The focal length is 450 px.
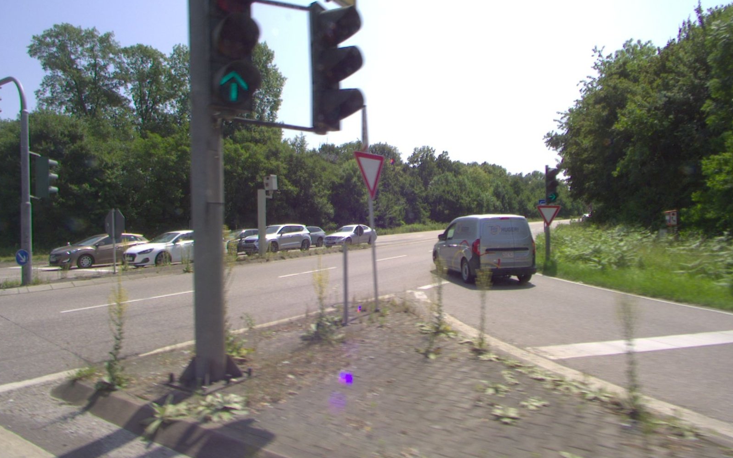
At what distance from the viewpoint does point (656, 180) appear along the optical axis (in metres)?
21.8

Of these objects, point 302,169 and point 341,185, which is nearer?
point 302,169

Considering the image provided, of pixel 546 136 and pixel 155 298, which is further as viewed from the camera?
pixel 546 136

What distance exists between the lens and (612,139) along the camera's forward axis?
25.6 meters

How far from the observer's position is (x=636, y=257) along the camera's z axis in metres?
14.4

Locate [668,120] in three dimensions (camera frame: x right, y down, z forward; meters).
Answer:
(13.90, -4.79, 20.64)

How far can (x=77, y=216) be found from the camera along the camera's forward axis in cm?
3681

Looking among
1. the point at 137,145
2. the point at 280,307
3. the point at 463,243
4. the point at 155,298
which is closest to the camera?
the point at 280,307

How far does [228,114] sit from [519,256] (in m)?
9.19

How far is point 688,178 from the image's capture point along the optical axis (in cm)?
2040

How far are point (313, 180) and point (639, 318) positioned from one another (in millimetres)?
45650

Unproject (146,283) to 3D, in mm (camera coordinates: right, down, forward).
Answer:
(-6094, 1457, 12593)

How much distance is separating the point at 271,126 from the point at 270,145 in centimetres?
4390

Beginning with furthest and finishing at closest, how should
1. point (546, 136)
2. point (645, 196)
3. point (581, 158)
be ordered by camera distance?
1. point (546, 136)
2. point (581, 158)
3. point (645, 196)

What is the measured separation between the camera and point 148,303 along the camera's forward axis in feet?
30.9

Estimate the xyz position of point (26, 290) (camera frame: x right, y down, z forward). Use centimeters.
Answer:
(-867, 152, 1162)

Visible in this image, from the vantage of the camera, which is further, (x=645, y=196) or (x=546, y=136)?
(x=546, y=136)

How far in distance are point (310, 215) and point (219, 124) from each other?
1792 inches

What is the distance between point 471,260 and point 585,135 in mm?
25899

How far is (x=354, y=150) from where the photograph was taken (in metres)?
6.83

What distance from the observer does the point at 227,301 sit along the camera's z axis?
13.8ft

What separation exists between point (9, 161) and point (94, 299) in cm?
3550

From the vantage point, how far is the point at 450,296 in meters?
9.86
